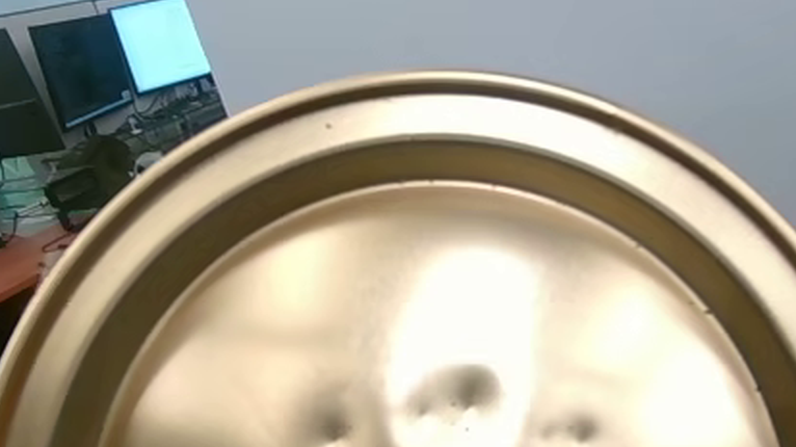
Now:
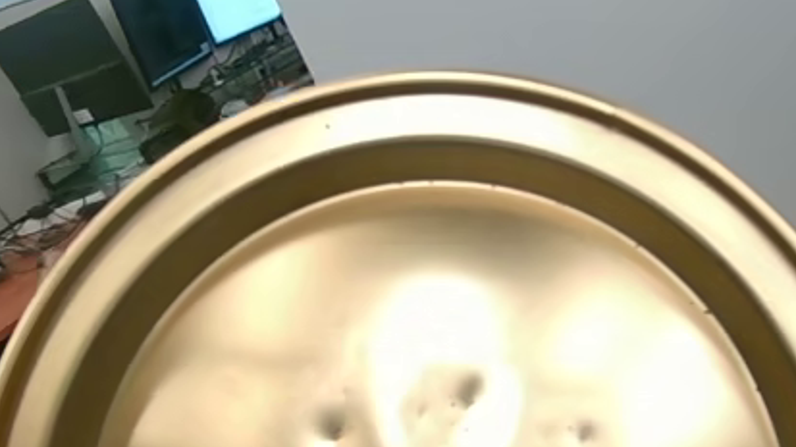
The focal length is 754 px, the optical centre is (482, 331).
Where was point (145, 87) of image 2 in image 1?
[58, 128]
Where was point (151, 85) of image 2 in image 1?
[64, 126]
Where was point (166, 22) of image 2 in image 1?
[89, 66]
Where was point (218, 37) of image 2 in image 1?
[141, 87]
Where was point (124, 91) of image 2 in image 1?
[35, 129]
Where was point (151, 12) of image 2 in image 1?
[74, 55]
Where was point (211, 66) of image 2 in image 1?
[130, 114]
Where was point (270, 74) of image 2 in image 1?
[191, 128]
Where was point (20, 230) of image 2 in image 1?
out of view
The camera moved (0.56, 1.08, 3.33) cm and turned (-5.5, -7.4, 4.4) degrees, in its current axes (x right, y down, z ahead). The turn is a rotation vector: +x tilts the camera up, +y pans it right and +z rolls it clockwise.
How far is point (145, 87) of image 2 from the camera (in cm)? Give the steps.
Match in image 1: (58, 128)
Lens distortion: small
Corrected for the turn = (58, 128) rotated by (5.5, 7.4, -4.4) degrees = (152, 92)
Disparity in x = 152 - 145 = 7 px, too small to triangulate
Estimated depth ≈ 246.5 cm
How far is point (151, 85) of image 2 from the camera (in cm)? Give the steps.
Match in image 1: (64, 126)
Lens distortion: small
Corrected for the turn = (64, 126) rotated by (5.5, 7.4, -4.4) degrees = (157, 90)
Disparity in x = 157 - 151 = 6 px, too small to triangulate
Estimated depth ≈ 252.0 cm
